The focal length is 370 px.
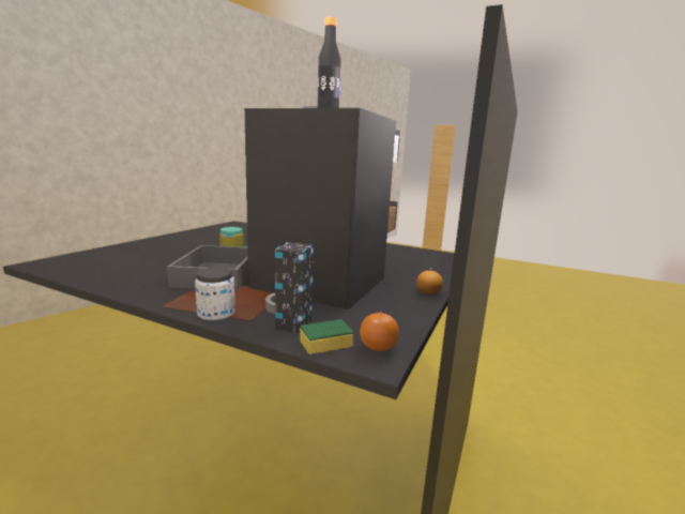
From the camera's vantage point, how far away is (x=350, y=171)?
90.0 centimetres

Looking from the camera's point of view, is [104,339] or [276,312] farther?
[104,339]

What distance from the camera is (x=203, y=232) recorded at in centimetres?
182.2

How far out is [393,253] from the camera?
5.257ft

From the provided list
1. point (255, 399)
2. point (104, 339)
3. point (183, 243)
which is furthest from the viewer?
point (104, 339)

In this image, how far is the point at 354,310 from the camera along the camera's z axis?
3.265 ft

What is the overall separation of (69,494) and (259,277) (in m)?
1.144

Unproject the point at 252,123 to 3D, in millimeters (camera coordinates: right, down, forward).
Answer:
(-239, -353, 982)

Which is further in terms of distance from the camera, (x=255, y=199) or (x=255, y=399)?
(x=255, y=399)

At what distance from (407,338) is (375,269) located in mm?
341

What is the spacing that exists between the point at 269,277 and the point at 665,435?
82.28 inches

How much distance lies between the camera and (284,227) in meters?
1.014

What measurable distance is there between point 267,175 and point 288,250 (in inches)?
11.45

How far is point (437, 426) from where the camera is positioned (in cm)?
64.0

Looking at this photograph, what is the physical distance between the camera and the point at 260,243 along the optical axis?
1.059 m

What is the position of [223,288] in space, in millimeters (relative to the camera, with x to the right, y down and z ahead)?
(-281, 74, 875)

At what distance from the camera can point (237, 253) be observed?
1.323m
